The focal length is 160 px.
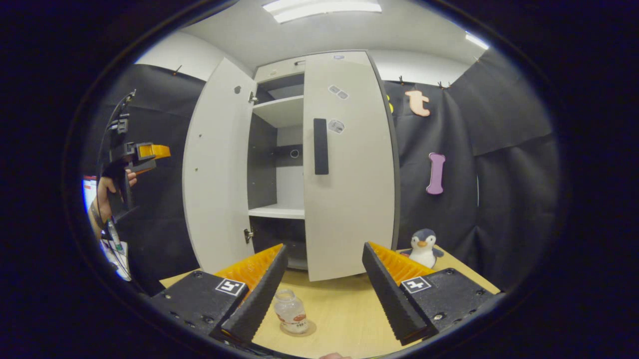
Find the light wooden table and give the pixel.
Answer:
[344,319]

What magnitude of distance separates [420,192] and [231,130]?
1.04 m

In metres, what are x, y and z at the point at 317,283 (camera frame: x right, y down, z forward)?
(-0.008, 0.457, 0.525)

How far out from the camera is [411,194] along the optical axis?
2.877ft

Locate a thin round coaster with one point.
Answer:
[310,327]

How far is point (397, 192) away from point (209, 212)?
526 millimetres

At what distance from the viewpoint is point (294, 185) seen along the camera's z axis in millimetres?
759

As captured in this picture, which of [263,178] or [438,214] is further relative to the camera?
[438,214]

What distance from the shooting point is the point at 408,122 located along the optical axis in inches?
34.73

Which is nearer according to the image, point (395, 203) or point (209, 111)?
point (209, 111)

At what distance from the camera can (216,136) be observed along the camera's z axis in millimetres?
359

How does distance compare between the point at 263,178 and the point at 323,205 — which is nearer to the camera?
the point at 323,205

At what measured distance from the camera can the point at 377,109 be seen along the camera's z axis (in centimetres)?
41.8

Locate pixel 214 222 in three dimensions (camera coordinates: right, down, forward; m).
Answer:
(-0.289, 0.121, 0.358)

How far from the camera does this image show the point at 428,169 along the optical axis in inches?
33.21

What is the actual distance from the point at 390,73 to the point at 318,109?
1.12 meters

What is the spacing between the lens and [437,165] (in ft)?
2.70

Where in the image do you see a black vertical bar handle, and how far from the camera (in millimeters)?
(321,146), 392 millimeters

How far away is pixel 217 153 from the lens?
0.37m

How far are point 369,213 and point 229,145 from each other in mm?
467
